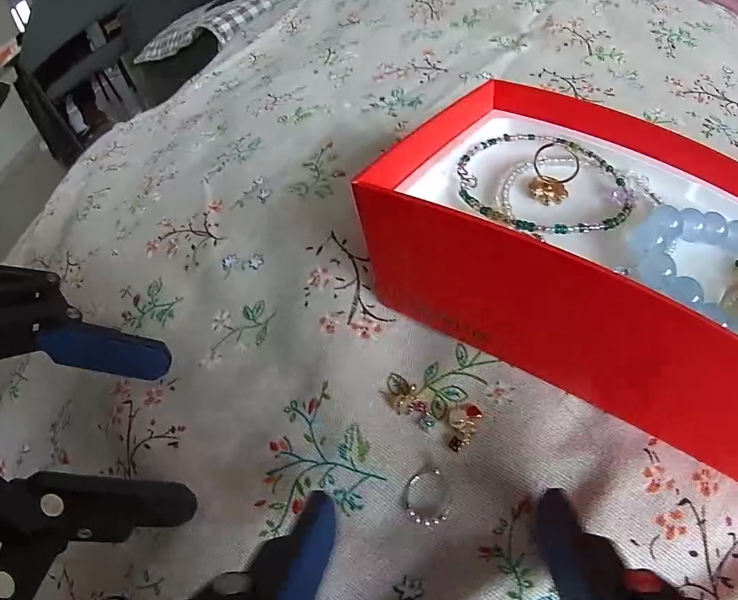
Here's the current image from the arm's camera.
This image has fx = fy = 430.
20 centimetres: is the point at (x=442, y=242) farther than that from the camera? Write 1 for yes and 0 for no. 0
Between the point at (x=656, y=525) and the point at (x=659, y=158), which is nearer the lens? the point at (x=656, y=525)
Give me the direct distance from the point at (x=659, y=158) to the point at (x=707, y=442). 11.0 centimetres
So how far away from us is the point at (x=692, y=247) in this picture? 11.5 centimetres
Which has the lower depth value, the point at (x=147, y=347) or the point at (x=707, y=442)? the point at (x=707, y=442)
How far does the point at (x=321, y=281) lie from the point of view of this shot? 18.4 centimetres
distance the point at (x=692, y=247) and the point at (x=442, y=242) 8.6 centimetres
